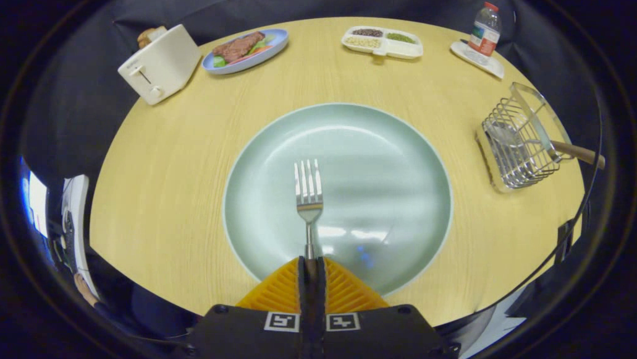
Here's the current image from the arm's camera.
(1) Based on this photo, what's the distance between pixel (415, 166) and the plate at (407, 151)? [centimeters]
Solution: around 1.9 cm
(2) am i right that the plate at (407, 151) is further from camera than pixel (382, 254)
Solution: yep
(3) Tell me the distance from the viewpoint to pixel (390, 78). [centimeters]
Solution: around 25.2 cm
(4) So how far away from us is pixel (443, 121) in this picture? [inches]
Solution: around 8.2 in
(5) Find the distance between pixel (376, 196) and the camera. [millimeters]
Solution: around 178 mm
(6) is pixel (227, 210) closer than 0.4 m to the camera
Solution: yep
